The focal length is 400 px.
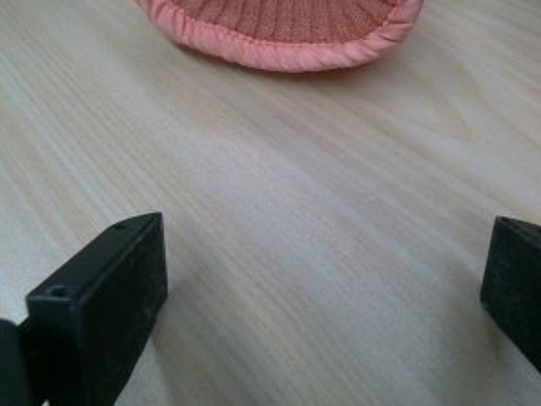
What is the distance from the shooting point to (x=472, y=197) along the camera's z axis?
0.113 metres

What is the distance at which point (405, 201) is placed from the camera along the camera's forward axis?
0.114 m

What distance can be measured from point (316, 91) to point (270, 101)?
1.6cm

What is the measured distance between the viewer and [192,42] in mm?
135

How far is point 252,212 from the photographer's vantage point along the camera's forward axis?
4.46 inches

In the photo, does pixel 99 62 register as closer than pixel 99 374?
No

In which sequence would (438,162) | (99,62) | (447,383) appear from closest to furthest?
1. (447,383)
2. (438,162)
3. (99,62)

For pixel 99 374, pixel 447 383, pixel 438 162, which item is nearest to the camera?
pixel 99 374

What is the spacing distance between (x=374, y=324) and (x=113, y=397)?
0.060 m

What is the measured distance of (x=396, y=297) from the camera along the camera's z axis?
0.100m

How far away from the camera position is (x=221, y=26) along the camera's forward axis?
0.132m

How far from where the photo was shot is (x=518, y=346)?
7.4 centimetres

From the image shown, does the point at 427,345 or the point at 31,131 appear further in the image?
the point at 31,131

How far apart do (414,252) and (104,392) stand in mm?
80

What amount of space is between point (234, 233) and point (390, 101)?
0.231ft

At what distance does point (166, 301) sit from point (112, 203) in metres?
0.035

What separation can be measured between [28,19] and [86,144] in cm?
7.3

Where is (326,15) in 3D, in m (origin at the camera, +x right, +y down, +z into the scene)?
(0.018, -0.058, 0.123)

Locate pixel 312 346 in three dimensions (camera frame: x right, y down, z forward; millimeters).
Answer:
(10, 35, 95)

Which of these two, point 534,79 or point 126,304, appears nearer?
point 126,304

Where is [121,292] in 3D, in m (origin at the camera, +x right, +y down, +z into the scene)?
(-0.026, 0.015, 0.069)

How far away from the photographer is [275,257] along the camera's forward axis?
0.106 meters

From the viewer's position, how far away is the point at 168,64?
143 millimetres
